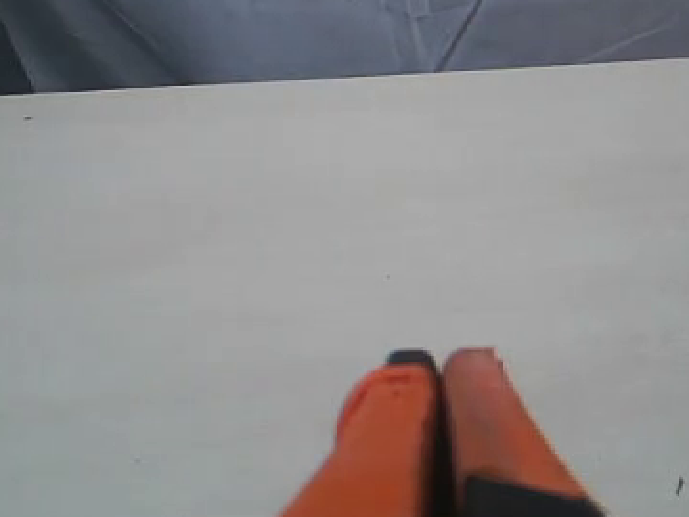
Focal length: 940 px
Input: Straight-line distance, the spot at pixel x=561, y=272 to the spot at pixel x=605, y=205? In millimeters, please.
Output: 74 mm
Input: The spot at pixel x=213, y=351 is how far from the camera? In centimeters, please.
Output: 43.8 cm
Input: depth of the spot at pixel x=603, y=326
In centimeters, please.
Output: 43.5 cm
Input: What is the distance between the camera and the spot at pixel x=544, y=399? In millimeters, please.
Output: 398 mm
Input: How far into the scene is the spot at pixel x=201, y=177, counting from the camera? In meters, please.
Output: 0.575 m
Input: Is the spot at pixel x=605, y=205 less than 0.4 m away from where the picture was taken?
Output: no
